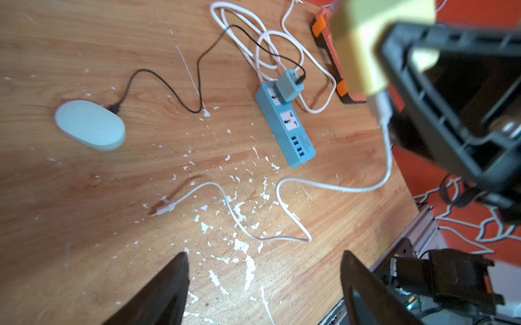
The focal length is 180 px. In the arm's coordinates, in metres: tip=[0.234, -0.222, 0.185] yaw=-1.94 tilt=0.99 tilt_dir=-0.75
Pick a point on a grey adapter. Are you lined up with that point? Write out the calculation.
Grey adapter: pixel (289, 85)
Going straight down, the gripper lands at: (197, 251)
Gap right in the picture ≈ 0.103 m
Gap up in the picture ≈ 0.239 m
Picture right, in the arm's axes = (cos(yaw), sin(yaw)) = (cos(-1.94), sin(-1.94)) = (-0.361, -0.933)
Picture up, in the arm's axes = (-sin(yaw), cos(yaw)) = (0.933, -0.361)
Move = gap right * picture right + gap up * picture up = 0.103 * (-0.361, -0.933) + 0.239 * (0.933, -0.361) = (0.186, -0.182) m
Target = tip + move = (0.234, -0.222) + (0.186, -0.182) = (0.420, -0.404) m
Distance to move = sqrt(0.186^2 + (-0.182)^2) = 0.260 m
Lined up (within 0.02 m)? 0.260 >= 0.02, so no
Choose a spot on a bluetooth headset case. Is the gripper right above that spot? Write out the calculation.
Bluetooth headset case: pixel (89, 125)
Going straight down, the gripper lands at: (197, 251)
Gap right in the picture ≈ -0.134 m
Gap up in the picture ≈ 0.116 m
Picture right, in the arm's axes = (cos(yaw), sin(yaw)) = (cos(-1.94), sin(-1.94)) = (-0.361, -0.933)
Picture up, in the arm's axes = (-sin(yaw), cos(yaw)) = (0.933, -0.361)
Move = gap right * picture right + gap up * picture up = -0.134 * (-0.361, -0.933) + 0.116 * (0.933, -0.361) = (0.157, 0.083) m
Target = tip + move = (0.234, -0.222) + (0.157, 0.083) = (0.391, -0.139) m
Distance to move = sqrt(0.157^2 + 0.083^2) = 0.178 m
Lined up (within 0.02 m)? 0.178 >= 0.02, so no
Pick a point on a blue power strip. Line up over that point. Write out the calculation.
Blue power strip: pixel (293, 132)
Going straight down, the gripper lands at: (197, 251)
Gap right in the picture ≈ 0.138 m
Gap up in the picture ≈ 0.183 m
Picture right, in the arm's axes = (cos(yaw), sin(yaw)) = (cos(-1.94), sin(-1.94)) = (-0.361, -0.933)
Picture up, in the arm's axes = (-sin(yaw), cos(yaw)) = (0.933, -0.361)
Move = gap right * picture right + gap up * picture up = 0.138 * (-0.361, -0.933) + 0.183 * (0.933, -0.361) = (0.121, -0.195) m
Target = tip + move = (0.234, -0.222) + (0.121, -0.195) = (0.355, -0.417) m
Distance to move = sqrt(0.121^2 + (-0.195)^2) = 0.229 m
Lined up to begin with (within 0.02 m)? 0.229 >= 0.02, so no
